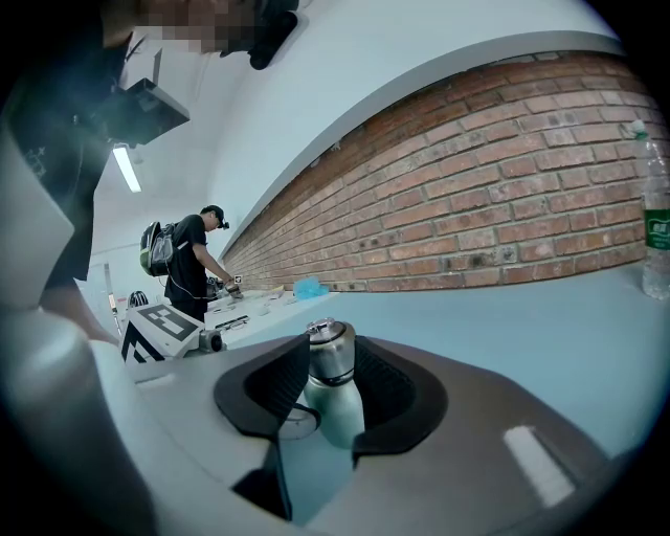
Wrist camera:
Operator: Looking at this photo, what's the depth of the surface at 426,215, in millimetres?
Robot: The picture puts the surface at 426,215 at a depth of 441 millimetres.
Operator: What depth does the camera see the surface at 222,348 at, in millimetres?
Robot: The distance from the camera to the surface at 222,348 is 144 millimetres.
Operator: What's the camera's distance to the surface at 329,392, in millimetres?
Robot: The range from the camera to the surface at 329,392 is 115 millimetres.
